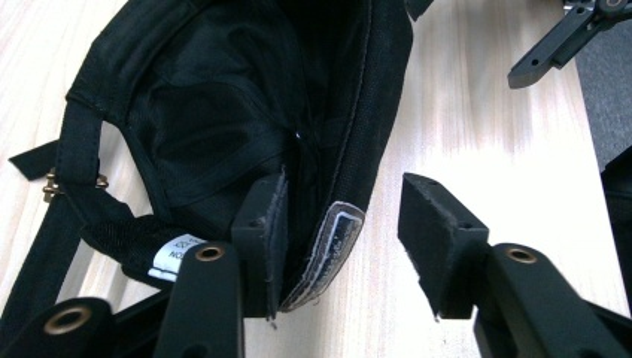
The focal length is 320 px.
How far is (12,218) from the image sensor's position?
7.68 inches

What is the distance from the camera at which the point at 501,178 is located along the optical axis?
0.638 feet

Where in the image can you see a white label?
(175,258)

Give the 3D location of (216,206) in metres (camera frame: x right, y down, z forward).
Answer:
(-0.057, 0.016, 0.184)

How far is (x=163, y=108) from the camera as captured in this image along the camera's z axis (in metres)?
0.208

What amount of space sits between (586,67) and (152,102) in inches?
50.84

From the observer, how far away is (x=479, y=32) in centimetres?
23.3

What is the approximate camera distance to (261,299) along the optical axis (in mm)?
75

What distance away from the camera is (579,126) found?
0.205 meters

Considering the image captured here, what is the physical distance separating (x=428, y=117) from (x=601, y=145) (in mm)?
1047

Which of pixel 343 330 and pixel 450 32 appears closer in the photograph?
pixel 343 330

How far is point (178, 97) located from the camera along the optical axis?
0.686 feet

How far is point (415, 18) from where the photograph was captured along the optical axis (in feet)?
0.686

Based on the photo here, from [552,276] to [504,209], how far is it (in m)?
0.142

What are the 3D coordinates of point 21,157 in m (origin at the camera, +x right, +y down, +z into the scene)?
(-0.184, -0.014, 0.201)

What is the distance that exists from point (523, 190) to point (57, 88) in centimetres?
31.8

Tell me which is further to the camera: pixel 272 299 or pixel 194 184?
pixel 194 184

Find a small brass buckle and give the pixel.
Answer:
(52, 185)

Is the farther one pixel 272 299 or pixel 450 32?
pixel 450 32

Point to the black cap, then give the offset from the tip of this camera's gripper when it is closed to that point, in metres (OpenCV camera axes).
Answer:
(225, 97), offset (-0.066, -0.058, 0.088)
